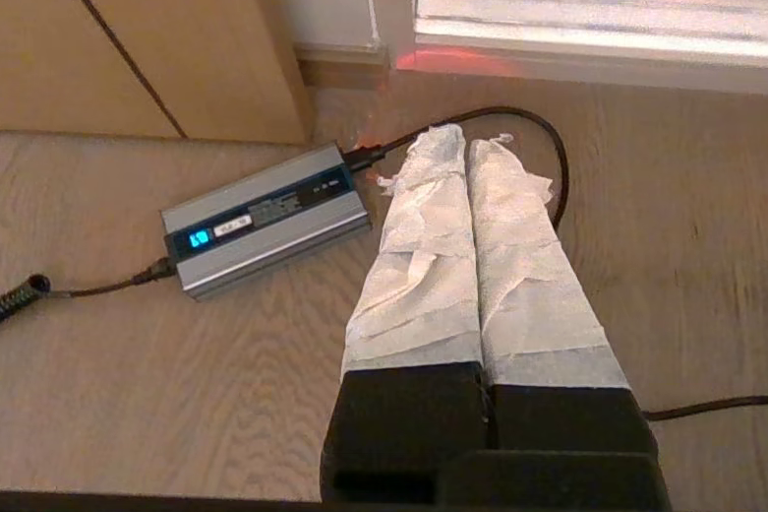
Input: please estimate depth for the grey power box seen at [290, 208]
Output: The depth is 73.2 centimetres.
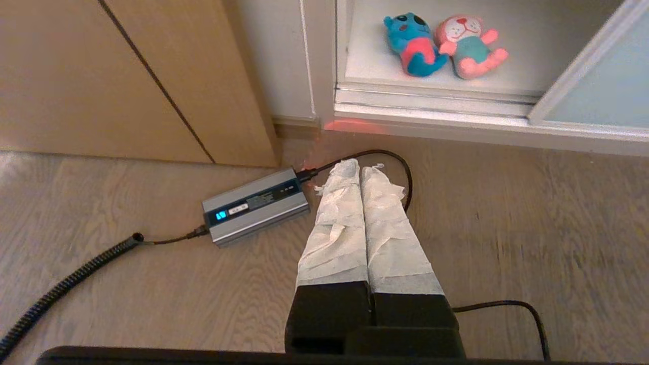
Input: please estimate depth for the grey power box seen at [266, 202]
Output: The depth is 73.0 centimetres.
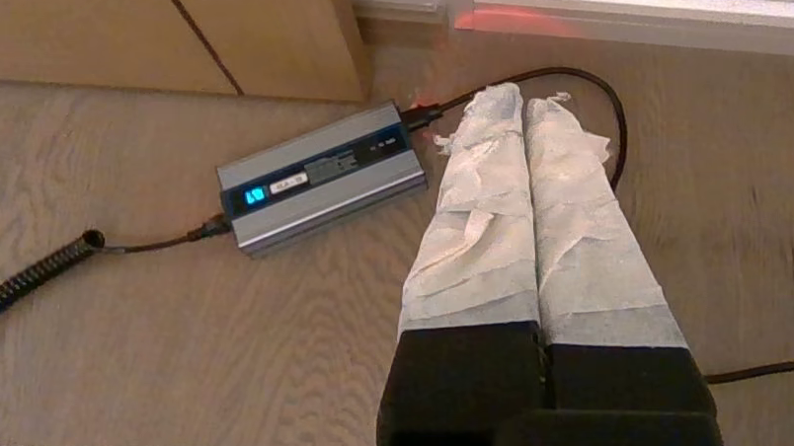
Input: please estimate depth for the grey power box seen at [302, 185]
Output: The depth is 72.3 centimetres.
